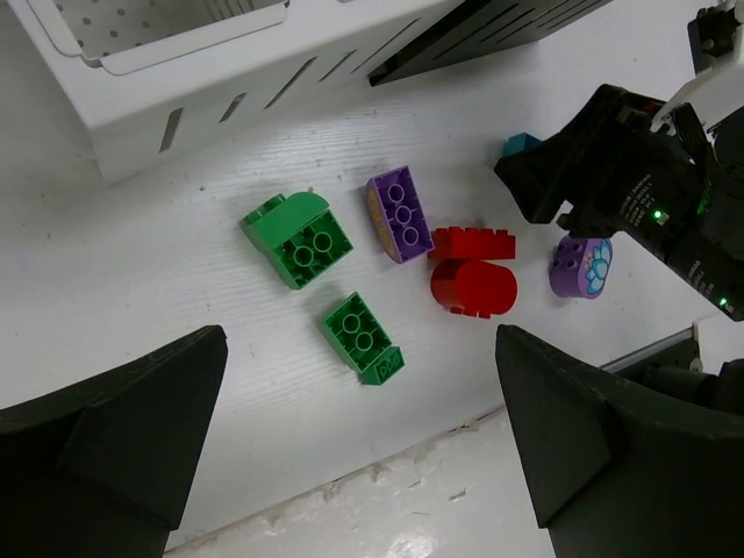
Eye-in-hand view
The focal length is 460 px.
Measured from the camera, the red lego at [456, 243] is 335 millimetres away.
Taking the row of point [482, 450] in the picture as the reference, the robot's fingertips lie above it.
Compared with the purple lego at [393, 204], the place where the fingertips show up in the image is lower.
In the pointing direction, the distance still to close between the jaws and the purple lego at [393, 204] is 167 millimetres.
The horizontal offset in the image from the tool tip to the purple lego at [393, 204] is 19 millimetres right.
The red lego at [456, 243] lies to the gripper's right.
